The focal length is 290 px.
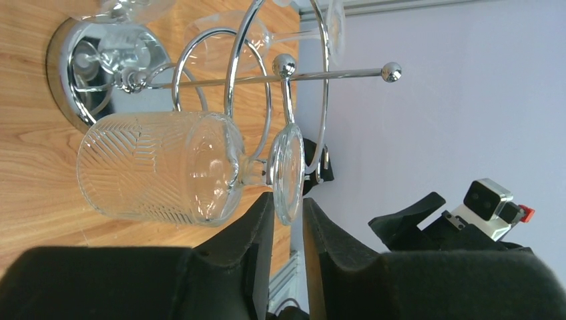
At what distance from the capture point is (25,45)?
0.25 metres

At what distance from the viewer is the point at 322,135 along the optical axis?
298 millimetres

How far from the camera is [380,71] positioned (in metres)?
0.21

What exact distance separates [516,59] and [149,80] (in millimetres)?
772

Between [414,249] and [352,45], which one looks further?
[352,45]

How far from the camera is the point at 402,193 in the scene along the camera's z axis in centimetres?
78.8

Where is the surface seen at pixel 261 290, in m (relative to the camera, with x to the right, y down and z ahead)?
(-0.009, 0.041, 0.094)

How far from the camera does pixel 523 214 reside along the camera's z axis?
361 mm

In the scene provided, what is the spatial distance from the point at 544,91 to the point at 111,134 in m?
0.84

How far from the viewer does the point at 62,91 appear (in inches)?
10.81

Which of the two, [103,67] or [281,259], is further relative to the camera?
[281,259]

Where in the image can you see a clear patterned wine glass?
(159, 167)

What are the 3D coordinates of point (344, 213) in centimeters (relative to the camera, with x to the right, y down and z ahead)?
(16.7, 15.1, 86.2)

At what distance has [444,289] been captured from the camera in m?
0.03

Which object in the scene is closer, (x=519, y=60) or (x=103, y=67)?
(x=103, y=67)

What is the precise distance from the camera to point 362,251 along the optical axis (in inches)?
2.98

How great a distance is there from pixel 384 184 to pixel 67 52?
2.417ft

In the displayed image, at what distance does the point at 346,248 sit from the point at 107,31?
341 mm
